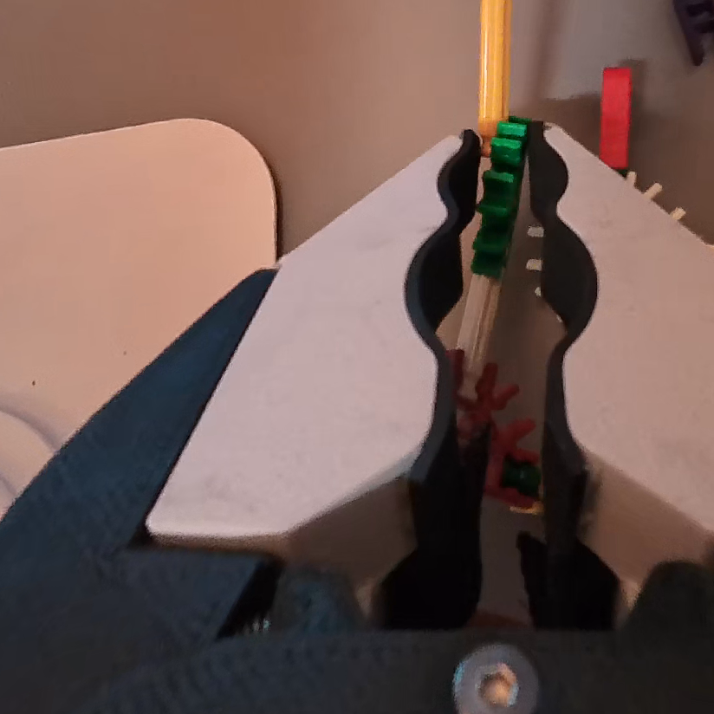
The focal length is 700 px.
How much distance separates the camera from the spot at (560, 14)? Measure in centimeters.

The spot at (560, 14) appears at a camera distance of 16.8 cm.

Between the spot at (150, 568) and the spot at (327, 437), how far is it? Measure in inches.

The vector from the spot at (327, 437) to the spot at (150, 568) has a length of 0.7 in.

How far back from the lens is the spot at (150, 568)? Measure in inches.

From the viewpoint of this photo, the spot at (150, 568) is 2.8 in away.

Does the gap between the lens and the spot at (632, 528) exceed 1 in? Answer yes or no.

yes

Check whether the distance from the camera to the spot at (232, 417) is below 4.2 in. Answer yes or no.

yes

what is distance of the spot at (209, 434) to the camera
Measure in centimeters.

From the lens, the spot at (209, 434) is about 8.0 cm away.

